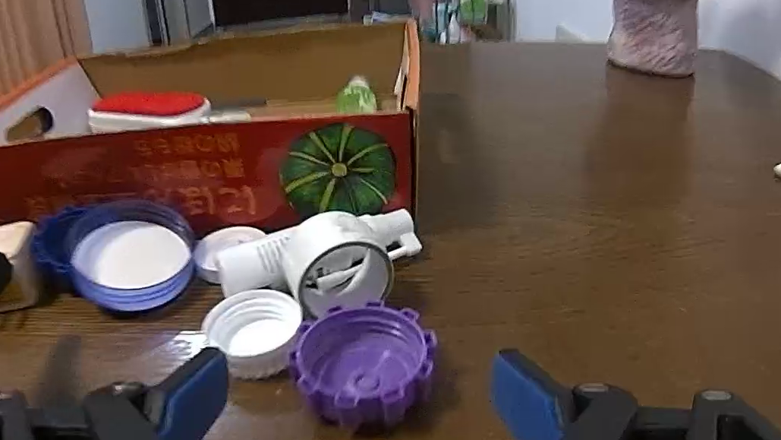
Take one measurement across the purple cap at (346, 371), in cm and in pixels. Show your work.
Actual span ≈ 5.0 cm
Edge pixels: (295, 380), (435, 356)
Span in pixels = √((435 − 295)² + (380 − 356)²) = 142 px
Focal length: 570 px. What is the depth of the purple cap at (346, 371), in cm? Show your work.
Depth = focal length × actual span / span in pixels = 570 × 5.0 / 142 = 20.1 cm
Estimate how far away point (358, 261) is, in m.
0.232
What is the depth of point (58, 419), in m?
0.085
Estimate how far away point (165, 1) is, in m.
3.690
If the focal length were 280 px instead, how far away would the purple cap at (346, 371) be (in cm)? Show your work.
Depth = focal length × actual span / span in pixels = 280 × 5.0 / 142 = 9.9 cm
